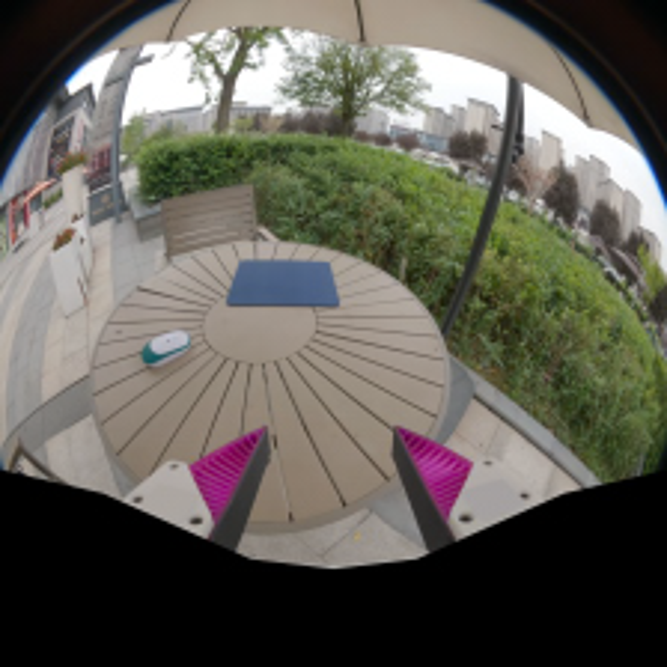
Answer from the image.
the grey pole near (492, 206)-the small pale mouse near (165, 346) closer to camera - the small pale mouse
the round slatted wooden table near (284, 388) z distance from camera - 402 mm
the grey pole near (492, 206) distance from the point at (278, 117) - 5340 mm
